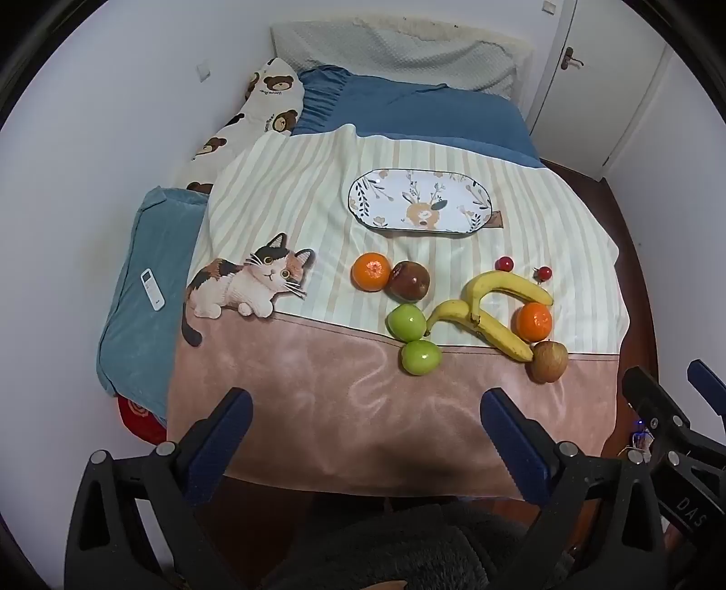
Input: To crop this photo so the small red fruit at (505, 263) stays in but the orange at (371, 269) is cut off, which side should I trim from, left or right? Return JSON.
Output: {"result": "left"}
Input: If you cut out the small red fruit at (505, 263) and the orange at (371, 269) and pasted them in a row keeping their left-to-right order, which would be leftmost, the small red fruit at (505, 263) or the orange at (371, 269)? Return JSON.
Output: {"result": "the orange"}
Input: Set down on a tray, which would leave less free space on it, the oval floral plate at (432, 201) or the orange at (371, 269)? Return JSON.
Output: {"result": "the oval floral plate"}
